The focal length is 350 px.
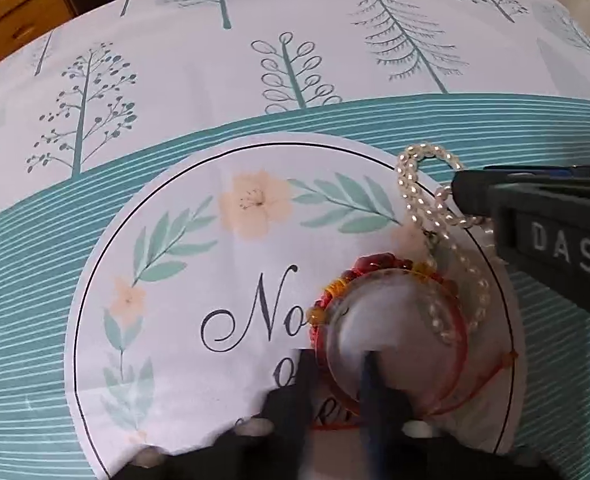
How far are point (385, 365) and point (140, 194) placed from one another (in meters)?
0.132

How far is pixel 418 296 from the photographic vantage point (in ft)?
0.426

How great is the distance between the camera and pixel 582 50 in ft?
0.656

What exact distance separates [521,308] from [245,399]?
0.402ft

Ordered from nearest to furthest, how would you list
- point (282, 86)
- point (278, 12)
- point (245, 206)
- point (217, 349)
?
point (217, 349) < point (245, 206) < point (282, 86) < point (278, 12)

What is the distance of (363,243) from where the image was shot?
14.0 cm

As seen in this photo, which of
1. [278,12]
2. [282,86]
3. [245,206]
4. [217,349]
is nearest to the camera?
[217,349]

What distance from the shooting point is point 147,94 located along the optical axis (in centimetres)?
17.8

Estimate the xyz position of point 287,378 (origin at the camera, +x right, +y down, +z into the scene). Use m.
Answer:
(-0.003, 0.051, 0.123)

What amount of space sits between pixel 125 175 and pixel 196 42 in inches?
4.00

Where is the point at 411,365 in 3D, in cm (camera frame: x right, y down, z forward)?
(4.4, 4.8, 12.2)

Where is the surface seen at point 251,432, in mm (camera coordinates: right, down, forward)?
(-11, 45, 73)

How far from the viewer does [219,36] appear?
7.62 inches

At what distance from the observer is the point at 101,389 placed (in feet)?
0.404

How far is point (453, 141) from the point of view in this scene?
158mm

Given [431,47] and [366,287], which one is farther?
[431,47]

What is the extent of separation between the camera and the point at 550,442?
10.4cm

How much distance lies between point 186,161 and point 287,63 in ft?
0.263

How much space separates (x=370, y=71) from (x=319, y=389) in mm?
163

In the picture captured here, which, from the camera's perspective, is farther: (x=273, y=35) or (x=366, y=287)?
(x=273, y=35)

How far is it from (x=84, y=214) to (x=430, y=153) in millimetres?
172

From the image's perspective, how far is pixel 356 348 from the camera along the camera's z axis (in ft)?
0.410
